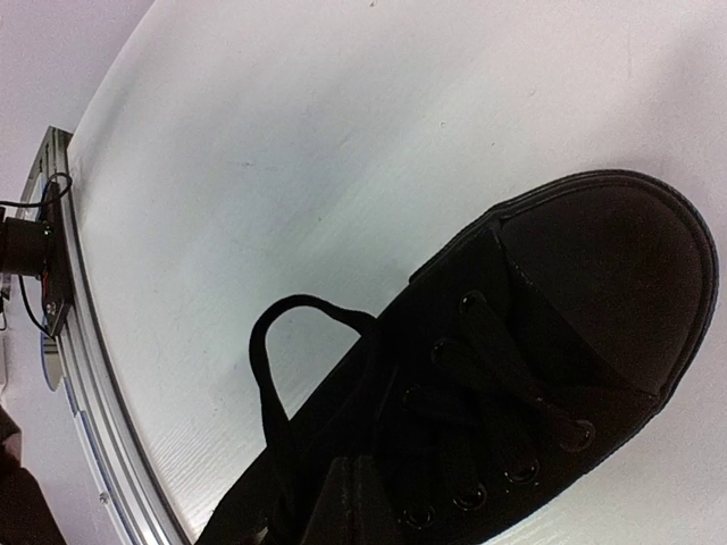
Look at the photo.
> Check whether the distance from the camera to the spot at pixel <649, 102> exceeds 20 centimetres.
no
> The spot at pixel <225, 204> is further than the spot at pixel <475, 269> by how much?
It's 11.2 centimetres deeper.
> Looking at this photo, is the spot at pixel <637, 478> or the spot at pixel <86, 248> farther from where the picture was taken?
The spot at pixel <86, 248>, it's more distant.
